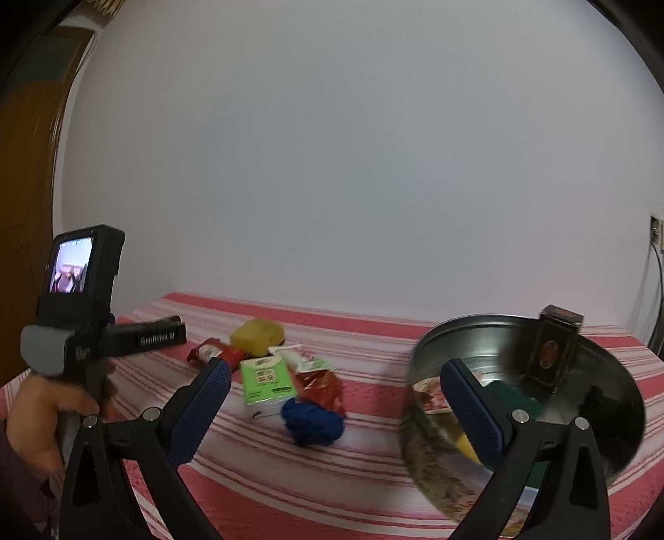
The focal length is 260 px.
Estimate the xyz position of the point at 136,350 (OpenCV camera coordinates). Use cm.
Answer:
(-14.3, 4.9, 14.2)

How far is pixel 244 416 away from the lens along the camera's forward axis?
211 millimetres

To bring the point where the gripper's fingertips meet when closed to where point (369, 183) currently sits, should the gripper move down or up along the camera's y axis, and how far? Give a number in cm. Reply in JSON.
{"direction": "up", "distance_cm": 20.0}

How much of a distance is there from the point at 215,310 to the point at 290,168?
0.300m

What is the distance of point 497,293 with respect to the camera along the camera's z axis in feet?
1.295

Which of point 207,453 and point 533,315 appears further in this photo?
point 533,315

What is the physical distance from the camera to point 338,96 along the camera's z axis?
1.172 ft

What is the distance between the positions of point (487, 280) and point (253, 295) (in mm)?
456

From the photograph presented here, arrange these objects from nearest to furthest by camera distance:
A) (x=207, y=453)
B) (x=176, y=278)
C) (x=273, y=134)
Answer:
(x=207, y=453), (x=273, y=134), (x=176, y=278)

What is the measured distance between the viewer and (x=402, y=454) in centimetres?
16.6

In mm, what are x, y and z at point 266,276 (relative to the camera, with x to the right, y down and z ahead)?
(-129, -12, 496)

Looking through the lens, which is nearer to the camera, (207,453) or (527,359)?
(207,453)

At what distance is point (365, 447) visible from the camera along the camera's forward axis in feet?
0.595

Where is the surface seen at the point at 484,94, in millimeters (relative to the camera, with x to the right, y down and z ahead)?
(267, -328, 293)

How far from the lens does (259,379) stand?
22.9cm

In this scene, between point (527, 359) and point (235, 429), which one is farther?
point (527, 359)

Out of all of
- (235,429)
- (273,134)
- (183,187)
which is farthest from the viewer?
(183,187)

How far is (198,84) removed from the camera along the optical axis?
1.302 ft

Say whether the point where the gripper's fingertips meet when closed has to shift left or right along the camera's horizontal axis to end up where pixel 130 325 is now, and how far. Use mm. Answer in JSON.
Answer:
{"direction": "left", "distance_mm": 151}

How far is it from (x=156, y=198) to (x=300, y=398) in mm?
612

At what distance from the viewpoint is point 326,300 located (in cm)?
47.7

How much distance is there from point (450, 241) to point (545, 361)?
0.816 feet

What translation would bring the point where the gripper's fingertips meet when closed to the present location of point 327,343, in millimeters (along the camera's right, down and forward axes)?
(-7, 50, 227)

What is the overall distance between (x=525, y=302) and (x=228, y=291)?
0.614 meters

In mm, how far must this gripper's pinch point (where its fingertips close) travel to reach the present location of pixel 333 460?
111

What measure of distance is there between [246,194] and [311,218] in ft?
0.468

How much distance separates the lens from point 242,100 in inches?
15.49
